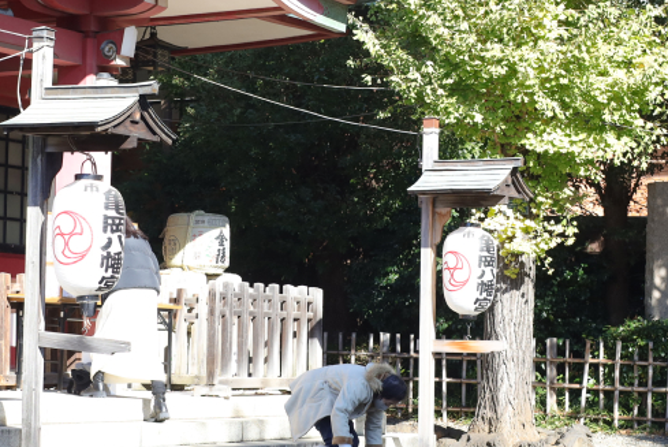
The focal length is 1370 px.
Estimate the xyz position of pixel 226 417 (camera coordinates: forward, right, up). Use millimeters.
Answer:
(11695, -926, -1665)

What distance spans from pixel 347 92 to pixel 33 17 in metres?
8.21

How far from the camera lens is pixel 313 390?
1046 centimetres

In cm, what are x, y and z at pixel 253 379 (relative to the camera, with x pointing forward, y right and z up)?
(1281, -76, -146)

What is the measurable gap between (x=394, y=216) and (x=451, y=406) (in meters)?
3.06

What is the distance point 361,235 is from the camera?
71.5 ft

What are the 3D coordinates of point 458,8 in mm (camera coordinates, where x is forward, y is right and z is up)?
(15523, 1379, 2395)

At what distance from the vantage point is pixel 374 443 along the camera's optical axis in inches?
413

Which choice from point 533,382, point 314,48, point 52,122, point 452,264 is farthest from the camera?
point 314,48

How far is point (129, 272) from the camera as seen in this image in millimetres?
10961

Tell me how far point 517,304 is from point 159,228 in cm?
840

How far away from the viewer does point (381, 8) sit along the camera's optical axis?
17.2 meters

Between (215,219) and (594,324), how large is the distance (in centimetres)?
875

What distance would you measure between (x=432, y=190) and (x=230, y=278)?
2.35 meters

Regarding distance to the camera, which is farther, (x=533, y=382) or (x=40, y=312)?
(x=533, y=382)

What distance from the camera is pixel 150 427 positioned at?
10406 millimetres

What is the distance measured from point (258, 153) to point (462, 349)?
10.0 meters

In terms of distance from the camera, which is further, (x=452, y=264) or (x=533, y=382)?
(x=533, y=382)

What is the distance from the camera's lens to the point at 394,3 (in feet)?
54.3

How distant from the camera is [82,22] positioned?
43.6 feet

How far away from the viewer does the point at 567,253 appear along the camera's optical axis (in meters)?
21.7

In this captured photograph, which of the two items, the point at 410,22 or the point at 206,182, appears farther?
the point at 206,182

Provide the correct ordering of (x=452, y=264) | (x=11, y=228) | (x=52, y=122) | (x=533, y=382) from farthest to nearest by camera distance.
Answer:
(x=533, y=382), (x=11, y=228), (x=452, y=264), (x=52, y=122)
